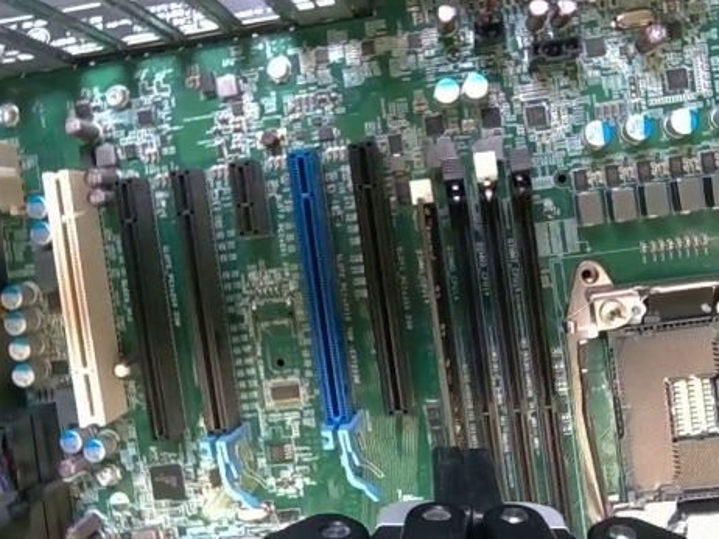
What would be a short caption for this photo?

Gripper over a green computer motherboard

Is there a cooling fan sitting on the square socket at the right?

No, there is no fan on that socket.

Tell me which of the open CPU socket near (x=691, y=401) and point (x=112, y=510) sits nearer to the lens.

The open CPU socket near (x=691, y=401)

what depth is point (x=38, y=366) at
Round it.

Roughly 23 centimetres

In three-dimensional space, how far apart are point (x=112, y=510) and the open CPU socket near (x=691, y=401)? Round it.

Roughly 21 centimetres

Estimate, in the real 3D scene, the distance from point (x=271, y=522) to point (x=178, y=471). Round it.

Roughly 4 centimetres

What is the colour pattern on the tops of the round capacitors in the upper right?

Silvery white with a blue patch

